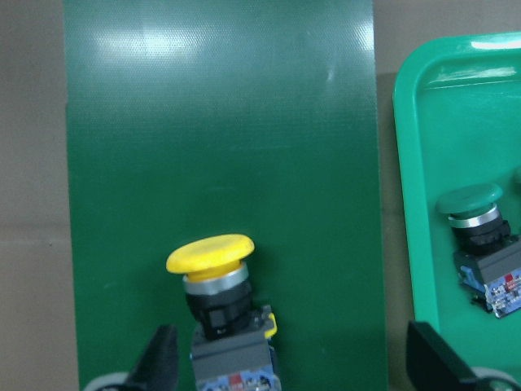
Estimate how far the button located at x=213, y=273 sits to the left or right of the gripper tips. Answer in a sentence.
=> The left/right gap between the gripper fingers and the button located at x=213, y=273 measures 32 mm left.
